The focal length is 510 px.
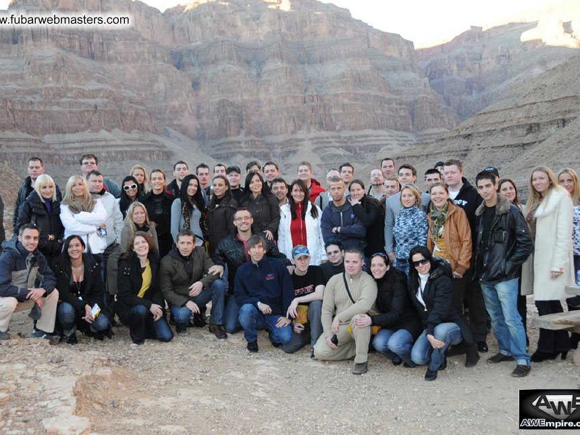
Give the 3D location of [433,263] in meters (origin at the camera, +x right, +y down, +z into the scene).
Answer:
(1.90, 0.62, 6.83)

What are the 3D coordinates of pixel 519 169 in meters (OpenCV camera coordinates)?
(18.18, -3.77, 40.83)

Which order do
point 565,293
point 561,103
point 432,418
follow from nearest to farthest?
point 432,418 < point 565,293 < point 561,103

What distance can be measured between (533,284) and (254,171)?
15.2 ft

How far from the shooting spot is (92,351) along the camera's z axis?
6.90 meters

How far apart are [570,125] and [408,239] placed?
1605 inches

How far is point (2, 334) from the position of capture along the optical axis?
22.4 ft

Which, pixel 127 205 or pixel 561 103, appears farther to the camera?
pixel 561 103

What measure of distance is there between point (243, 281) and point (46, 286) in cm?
277

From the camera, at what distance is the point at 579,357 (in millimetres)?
6700

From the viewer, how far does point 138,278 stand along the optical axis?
7.69 metres

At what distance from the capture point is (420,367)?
7082 millimetres

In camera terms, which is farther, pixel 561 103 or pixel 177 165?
pixel 561 103

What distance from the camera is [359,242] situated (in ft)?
26.5

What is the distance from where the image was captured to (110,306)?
318 inches

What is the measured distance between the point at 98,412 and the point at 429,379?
13.2 ft

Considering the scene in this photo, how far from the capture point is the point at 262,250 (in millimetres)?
7465

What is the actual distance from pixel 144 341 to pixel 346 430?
12.1ft

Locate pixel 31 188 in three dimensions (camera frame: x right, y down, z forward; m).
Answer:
(-4.45, -0.51, 8.67)

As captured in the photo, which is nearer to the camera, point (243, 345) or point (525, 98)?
point (243, 345)

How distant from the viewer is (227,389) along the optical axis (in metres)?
6.20

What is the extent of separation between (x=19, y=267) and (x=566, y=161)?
35.1 m

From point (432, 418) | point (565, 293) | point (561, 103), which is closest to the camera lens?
point (432, 418)
